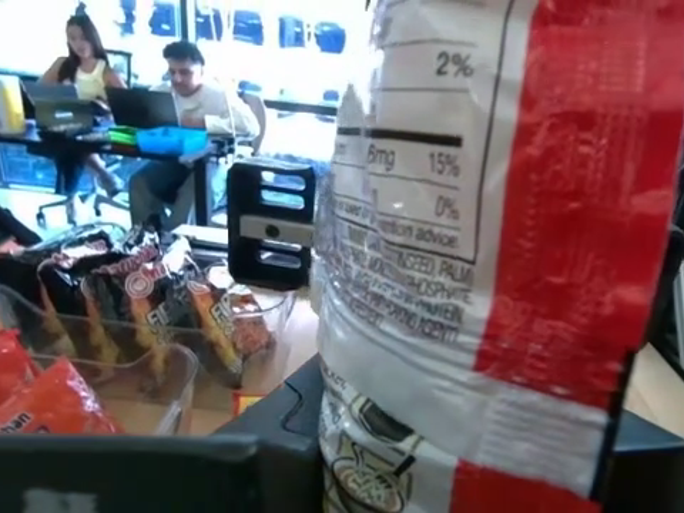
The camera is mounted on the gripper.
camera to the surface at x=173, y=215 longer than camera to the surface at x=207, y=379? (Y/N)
Y
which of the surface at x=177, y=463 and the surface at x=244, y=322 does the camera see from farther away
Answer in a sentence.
It's the surface at x=244, y=322.
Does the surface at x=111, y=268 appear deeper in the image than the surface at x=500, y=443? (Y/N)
Y
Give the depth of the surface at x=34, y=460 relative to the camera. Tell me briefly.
Close to 0.037 metres.
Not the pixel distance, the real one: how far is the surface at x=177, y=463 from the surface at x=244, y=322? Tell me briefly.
0.404 metres or so.
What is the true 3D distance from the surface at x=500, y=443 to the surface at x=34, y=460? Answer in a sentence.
My estimate is 0.045 metres.
